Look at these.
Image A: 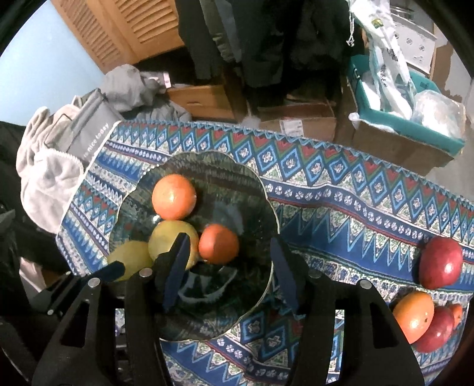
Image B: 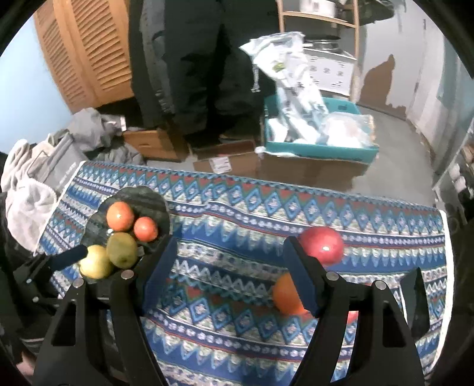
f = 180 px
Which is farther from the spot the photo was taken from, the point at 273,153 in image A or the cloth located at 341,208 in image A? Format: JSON {"result": "point at 273,153 in image A"}
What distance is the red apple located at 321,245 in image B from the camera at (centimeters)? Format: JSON {"result_cm": 21.5}
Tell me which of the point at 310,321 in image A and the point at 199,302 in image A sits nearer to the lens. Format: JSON {"result": "point at 310,321 in image A"}
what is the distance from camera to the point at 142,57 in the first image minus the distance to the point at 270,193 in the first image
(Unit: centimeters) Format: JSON {"result_cm": 34.5}
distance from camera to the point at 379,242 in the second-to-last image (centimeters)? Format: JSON {"result_cm": 15.5}
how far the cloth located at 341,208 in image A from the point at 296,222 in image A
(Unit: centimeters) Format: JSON {"result_cm": 5.5}
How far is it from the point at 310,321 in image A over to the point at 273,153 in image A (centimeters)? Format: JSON {"result_cm": 22.4}
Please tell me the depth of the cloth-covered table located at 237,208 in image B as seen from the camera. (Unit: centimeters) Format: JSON {"result_cm": 31.9}
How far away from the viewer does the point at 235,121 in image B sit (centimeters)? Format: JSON {"result_cm": 67.7}
